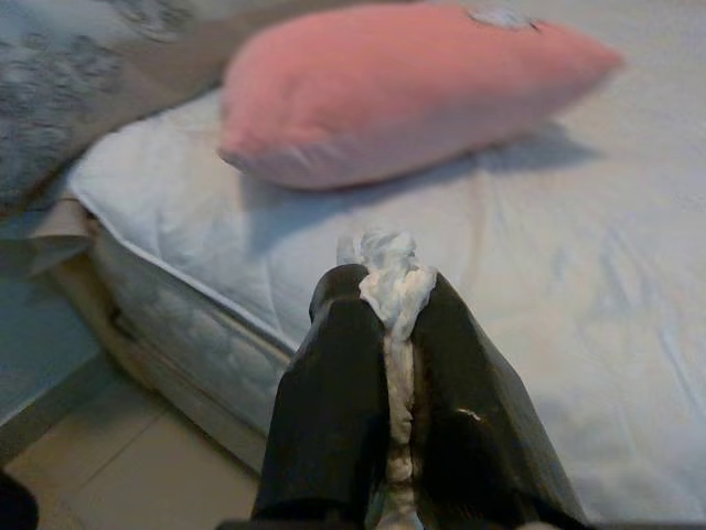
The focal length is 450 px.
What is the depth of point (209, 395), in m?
0.718
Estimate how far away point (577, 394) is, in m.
0.331
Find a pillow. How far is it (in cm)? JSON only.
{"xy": [409, 82], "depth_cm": 42.7}
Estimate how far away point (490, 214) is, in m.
0.460
